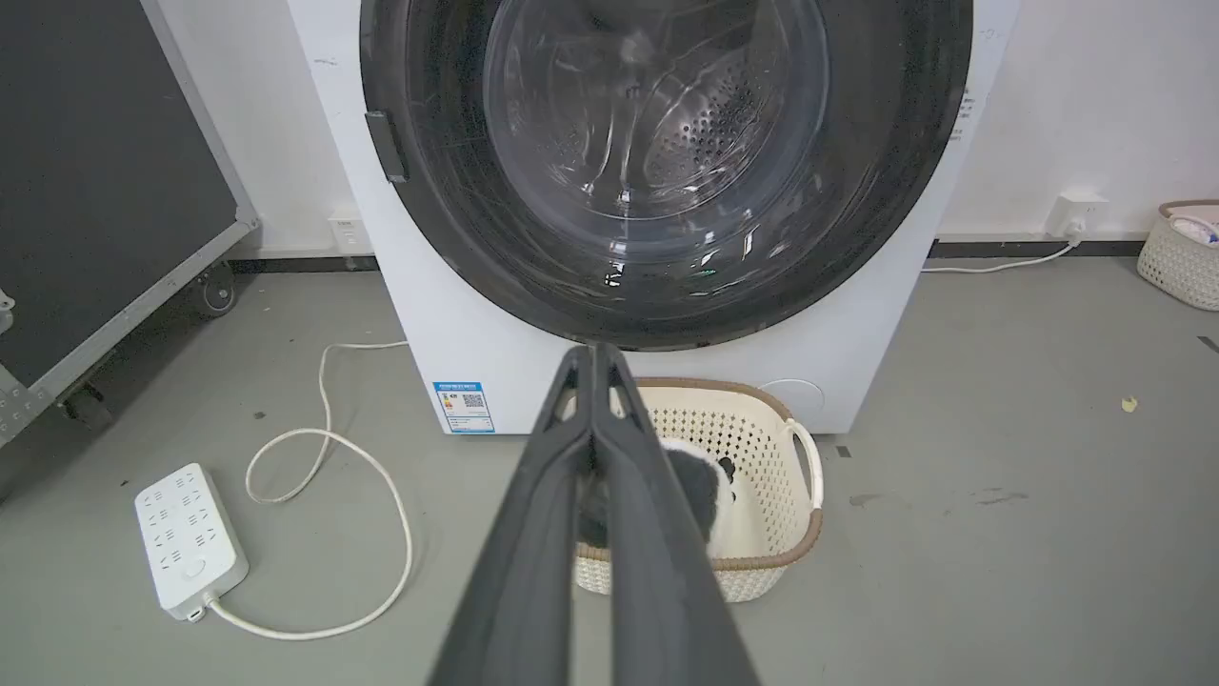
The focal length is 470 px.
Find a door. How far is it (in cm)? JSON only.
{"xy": [449, 230], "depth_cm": 46.2}
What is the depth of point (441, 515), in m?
0.640
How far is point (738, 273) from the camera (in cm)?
47.1
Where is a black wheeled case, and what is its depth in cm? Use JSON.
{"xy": [96, 190], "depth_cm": 74.4}
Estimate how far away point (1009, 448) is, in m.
0.679
